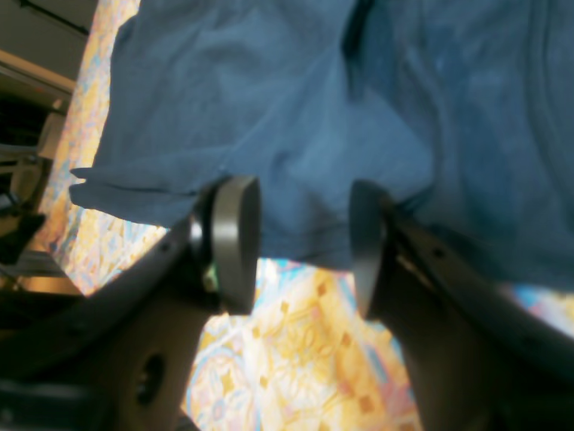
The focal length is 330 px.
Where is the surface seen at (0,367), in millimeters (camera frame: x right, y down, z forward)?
(-41, 22, 48)

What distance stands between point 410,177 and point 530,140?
0.170 feet

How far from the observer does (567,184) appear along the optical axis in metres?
0.12

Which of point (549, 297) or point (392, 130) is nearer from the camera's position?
point (549, 297)

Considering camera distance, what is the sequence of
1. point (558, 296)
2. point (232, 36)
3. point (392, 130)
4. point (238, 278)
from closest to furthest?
point (238, 278) → point (558, 296) → point (392, 130) → point (232, 36)

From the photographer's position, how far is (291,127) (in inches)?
9.42

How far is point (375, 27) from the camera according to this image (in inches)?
8.24

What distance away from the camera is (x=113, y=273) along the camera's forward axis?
433mm

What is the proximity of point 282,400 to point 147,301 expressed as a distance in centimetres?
17.8

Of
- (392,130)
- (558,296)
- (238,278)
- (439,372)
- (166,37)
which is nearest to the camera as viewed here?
(439,372)

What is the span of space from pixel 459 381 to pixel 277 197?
0.601 ft

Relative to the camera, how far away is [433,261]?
73 millimetres

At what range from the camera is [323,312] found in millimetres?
202

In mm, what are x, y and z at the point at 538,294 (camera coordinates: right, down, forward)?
(104, 33, 130)

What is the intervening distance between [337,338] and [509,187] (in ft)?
0.40

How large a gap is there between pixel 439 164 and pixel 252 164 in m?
0.14

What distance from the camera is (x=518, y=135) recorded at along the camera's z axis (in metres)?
0.14

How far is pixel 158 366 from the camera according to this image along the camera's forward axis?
0.07m

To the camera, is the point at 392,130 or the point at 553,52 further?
the point at 392,130

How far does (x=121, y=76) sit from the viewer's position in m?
0.53

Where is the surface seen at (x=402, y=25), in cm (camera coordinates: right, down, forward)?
(6.9, -11.3, 19.2)

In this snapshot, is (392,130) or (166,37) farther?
(166,37)

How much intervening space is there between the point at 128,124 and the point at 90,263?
0.21m
